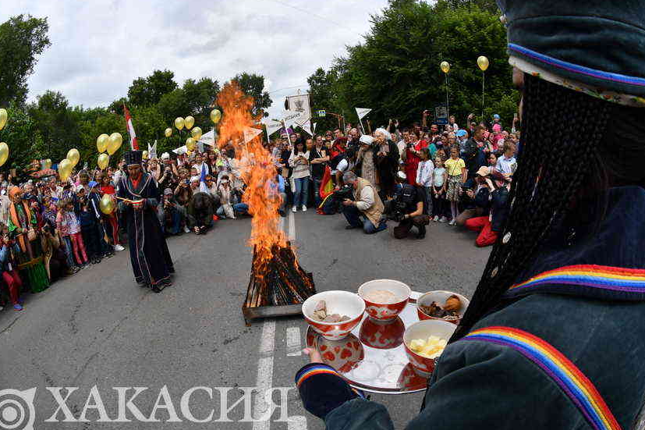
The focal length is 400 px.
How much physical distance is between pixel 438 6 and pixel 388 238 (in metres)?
25.3

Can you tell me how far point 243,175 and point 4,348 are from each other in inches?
270

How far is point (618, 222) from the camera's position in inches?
30.2

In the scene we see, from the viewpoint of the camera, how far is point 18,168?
20.7m

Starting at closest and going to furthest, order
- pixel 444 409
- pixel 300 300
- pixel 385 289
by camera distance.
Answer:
pixel 444 409 < pixel 385 289 < pixel 300 300

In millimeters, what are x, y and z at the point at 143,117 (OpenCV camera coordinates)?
(-20582, -11246, 46796)

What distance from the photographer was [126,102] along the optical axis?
57.5 metres

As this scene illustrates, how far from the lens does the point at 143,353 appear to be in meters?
5.02

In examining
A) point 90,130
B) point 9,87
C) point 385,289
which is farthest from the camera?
point 90,130

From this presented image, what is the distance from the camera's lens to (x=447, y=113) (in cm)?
1875

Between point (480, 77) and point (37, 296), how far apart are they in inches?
962

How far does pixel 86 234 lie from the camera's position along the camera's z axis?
31.7 feet

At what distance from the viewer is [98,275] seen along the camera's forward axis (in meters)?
8.63

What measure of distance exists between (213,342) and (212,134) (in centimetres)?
1252

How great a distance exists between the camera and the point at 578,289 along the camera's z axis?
725 millimetres

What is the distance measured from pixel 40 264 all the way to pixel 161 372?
5.55 m

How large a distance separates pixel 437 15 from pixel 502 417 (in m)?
30.4

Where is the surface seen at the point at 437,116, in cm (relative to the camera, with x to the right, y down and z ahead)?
(546, -464, 1897)

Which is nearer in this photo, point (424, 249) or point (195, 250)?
point (424, 249)

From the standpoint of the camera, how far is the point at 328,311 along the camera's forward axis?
7.88ft

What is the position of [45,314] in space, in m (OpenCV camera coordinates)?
(-4.70, 1.70, 6.90)

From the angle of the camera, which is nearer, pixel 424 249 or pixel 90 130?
pixel 424 249

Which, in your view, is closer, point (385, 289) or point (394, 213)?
point (385, 289)
